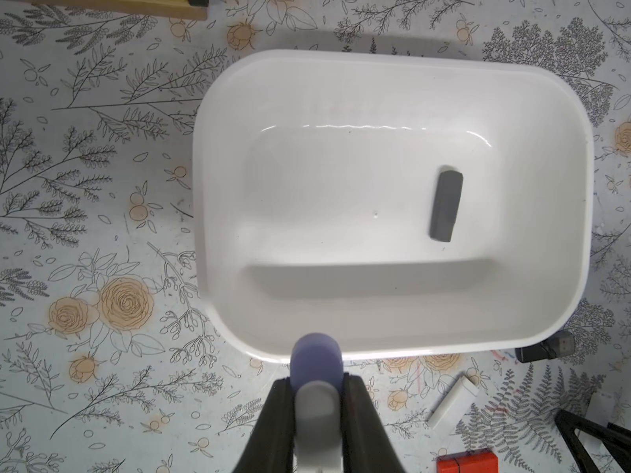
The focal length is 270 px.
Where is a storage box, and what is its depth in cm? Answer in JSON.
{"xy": [205, 196], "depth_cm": 15.2}
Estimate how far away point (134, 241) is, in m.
0.20
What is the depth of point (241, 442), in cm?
21.5
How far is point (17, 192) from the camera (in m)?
0.19
